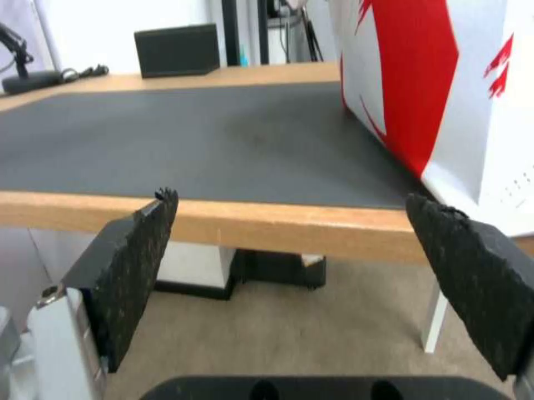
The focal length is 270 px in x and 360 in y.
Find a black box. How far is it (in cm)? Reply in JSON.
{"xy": [186, 50], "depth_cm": 73.6}
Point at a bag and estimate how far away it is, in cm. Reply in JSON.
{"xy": [438, 71], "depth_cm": 17.8}
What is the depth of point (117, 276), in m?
0.083
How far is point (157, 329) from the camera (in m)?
1.205
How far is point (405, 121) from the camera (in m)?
0.216
